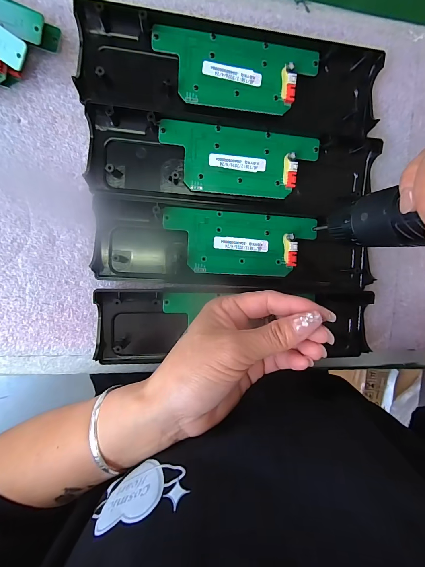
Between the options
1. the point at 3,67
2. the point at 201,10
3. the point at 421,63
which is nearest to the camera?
the point at 3,67

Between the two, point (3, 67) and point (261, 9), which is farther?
point (261, 9)

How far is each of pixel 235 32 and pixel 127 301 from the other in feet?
0.79

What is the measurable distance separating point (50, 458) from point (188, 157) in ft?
0.79

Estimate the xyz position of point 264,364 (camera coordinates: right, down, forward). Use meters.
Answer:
(0.040, 0.060, 0.211)

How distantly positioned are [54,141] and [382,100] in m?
0.29

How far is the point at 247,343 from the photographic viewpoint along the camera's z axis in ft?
0.56

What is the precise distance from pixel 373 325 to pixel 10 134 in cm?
37.0

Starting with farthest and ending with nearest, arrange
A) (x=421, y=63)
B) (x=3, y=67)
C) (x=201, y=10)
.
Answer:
(x=421, y=63) > (x=201, y=10) > (x=3, y=67)

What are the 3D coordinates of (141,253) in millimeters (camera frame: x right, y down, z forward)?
(-61, -27, 244)

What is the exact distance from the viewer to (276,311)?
0.19 metres

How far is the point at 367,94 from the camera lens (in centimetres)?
24.1

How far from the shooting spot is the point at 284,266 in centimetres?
25.2

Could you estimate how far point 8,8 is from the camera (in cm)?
19.5

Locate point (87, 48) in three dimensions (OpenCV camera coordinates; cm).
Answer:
(-9.6, -18.1, 21.1)

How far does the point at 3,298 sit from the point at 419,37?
435 millimetres

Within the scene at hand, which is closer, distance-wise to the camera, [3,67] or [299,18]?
[3,67]

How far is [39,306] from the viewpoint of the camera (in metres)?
0.24

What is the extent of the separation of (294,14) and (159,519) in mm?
375

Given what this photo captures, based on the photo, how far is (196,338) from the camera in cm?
18.0

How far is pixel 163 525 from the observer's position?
0.15 m

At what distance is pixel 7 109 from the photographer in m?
0.22
